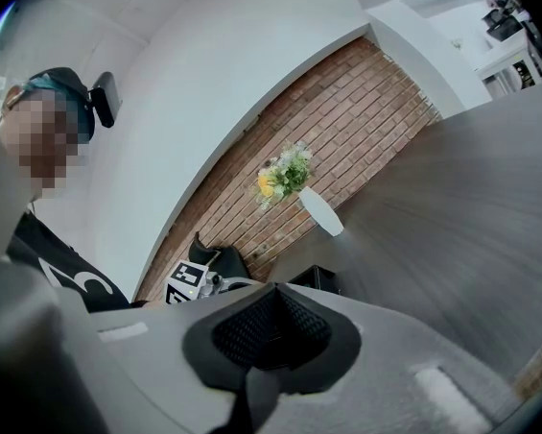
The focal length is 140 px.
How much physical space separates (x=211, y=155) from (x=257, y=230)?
50.4cm

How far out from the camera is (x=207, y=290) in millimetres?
240

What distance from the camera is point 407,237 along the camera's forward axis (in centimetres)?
22.5

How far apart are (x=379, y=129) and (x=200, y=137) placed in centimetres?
96.2

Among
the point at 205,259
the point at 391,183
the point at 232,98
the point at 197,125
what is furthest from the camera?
the point at 205,259

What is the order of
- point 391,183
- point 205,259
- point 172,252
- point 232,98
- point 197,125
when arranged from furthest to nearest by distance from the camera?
1. point 172,252
2. point 205,259
3. point 197,125
4. point 232,98
5. point 391,183

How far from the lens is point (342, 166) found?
67.9 cm

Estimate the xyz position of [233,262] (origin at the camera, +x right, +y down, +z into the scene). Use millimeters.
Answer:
(-199, 242, 743)

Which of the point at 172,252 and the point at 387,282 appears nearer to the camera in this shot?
the point at 387,282

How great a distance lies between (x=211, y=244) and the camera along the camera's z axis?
998mm

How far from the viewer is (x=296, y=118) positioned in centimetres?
67.7

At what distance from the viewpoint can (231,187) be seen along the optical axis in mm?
857

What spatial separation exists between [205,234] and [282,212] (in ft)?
1.904

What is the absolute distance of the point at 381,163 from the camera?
619 millimetres

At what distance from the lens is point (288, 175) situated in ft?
1.450

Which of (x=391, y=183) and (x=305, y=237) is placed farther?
(x=305, y=237)

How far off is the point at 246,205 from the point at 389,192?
0.718 meters

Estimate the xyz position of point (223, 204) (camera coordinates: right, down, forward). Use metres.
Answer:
(-0.297, -0.082, 0.895)

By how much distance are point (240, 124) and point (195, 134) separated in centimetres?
26.8

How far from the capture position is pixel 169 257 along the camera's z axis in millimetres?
1168

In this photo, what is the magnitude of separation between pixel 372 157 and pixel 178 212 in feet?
4.063

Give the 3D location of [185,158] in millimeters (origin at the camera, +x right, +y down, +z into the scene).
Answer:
(-495, -333, 742)

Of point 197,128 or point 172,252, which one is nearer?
point 197,128
